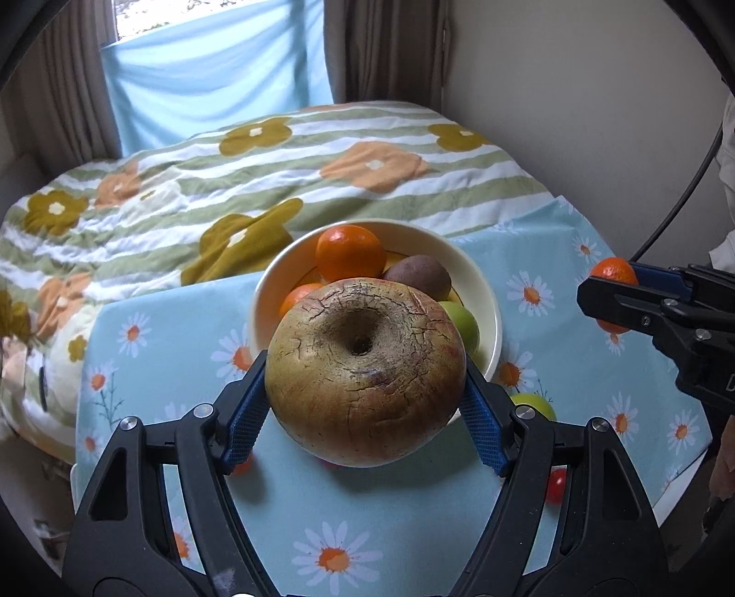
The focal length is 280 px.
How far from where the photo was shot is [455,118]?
45.75 inches

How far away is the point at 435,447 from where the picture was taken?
7.08 inches

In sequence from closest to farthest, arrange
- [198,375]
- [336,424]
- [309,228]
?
[336,424], [198,375], [309,228]

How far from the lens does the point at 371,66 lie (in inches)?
41.14

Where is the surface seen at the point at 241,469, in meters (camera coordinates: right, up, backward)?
(-0.094, -0.142, -0.163)

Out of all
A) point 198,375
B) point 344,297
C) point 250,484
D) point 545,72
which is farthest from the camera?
point 545,72

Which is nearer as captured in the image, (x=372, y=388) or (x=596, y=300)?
(x=372, y=388)

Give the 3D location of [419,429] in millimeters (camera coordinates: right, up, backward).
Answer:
(15, -41, -70)

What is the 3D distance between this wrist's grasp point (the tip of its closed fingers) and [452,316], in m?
0.079

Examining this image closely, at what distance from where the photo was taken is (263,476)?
0.532ft

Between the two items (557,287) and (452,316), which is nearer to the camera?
(452,316)

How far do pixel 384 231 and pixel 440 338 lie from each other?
20.2 cm

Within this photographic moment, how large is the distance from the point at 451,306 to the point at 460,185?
58.0 centimetres

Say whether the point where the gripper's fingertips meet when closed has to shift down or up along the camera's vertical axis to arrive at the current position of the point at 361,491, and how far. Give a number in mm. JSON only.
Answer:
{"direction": "down", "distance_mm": 115}

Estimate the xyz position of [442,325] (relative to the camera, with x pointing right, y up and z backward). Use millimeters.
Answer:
(24, -14, -87)

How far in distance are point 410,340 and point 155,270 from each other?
65.8cm

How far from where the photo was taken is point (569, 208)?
0.350m

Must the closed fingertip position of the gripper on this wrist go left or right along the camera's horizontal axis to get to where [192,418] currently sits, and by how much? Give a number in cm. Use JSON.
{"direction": "left", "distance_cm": 5.0}

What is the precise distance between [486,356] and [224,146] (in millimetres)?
981

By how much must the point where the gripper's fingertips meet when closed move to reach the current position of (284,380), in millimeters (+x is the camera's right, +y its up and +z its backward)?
(-23, 6, 56)

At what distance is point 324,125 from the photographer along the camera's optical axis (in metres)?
0.872

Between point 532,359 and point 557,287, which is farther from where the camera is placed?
point 557,287

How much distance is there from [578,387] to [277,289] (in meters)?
0.298

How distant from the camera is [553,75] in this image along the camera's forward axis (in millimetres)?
581

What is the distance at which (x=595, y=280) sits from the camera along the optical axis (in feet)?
0.308

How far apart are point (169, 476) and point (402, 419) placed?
0.226 m

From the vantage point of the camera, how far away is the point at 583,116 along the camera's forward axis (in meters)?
0.561
